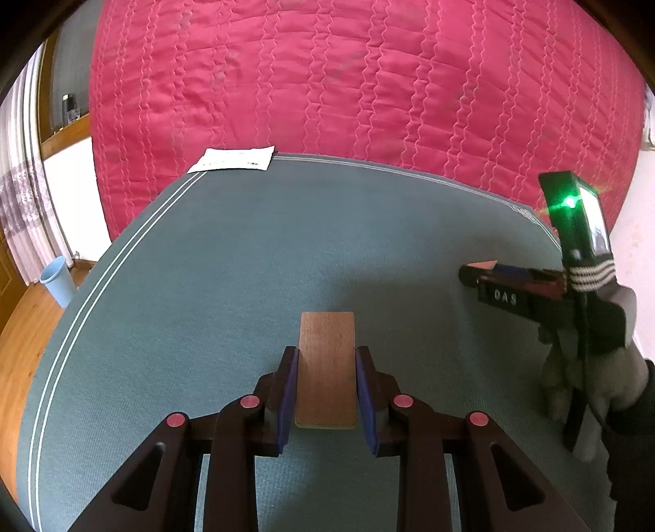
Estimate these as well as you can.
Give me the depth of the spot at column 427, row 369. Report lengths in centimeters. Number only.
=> 16.5
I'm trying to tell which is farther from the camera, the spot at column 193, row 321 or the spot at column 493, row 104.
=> spot at column 493, row 104
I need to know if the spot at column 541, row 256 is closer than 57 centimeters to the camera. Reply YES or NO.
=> YES.
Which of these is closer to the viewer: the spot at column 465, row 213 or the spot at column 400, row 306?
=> spot at column 400, row 306
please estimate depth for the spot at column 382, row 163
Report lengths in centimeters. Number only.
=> 46.3
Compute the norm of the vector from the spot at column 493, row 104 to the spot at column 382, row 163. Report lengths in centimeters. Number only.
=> 29.6
